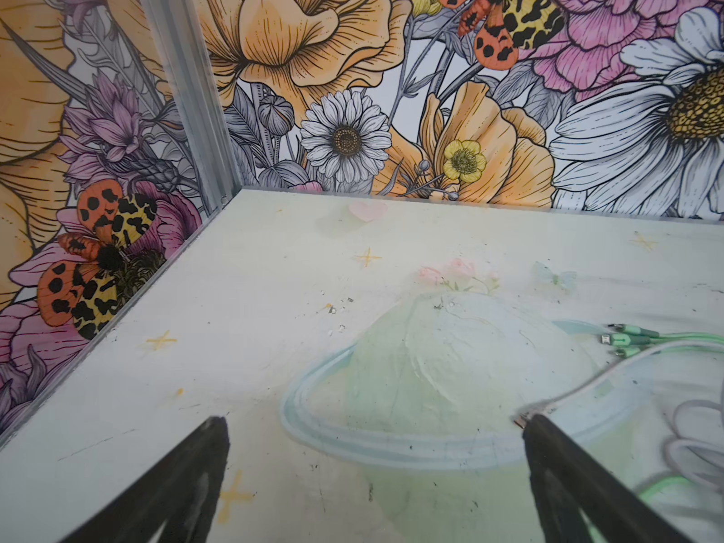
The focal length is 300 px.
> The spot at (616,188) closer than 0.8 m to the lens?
Yes
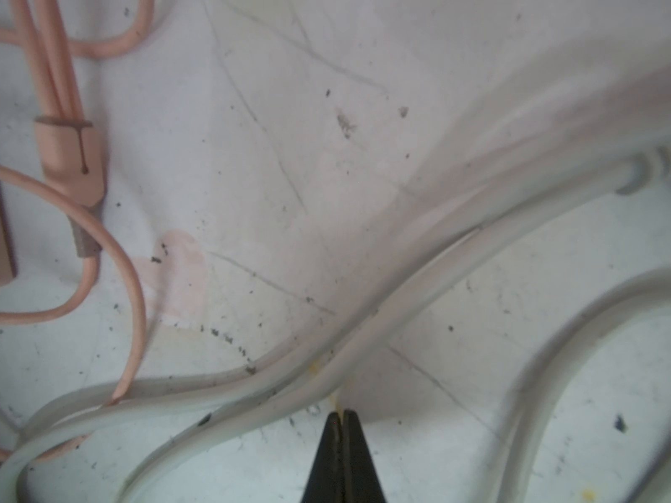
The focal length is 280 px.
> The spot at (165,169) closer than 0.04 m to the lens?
No
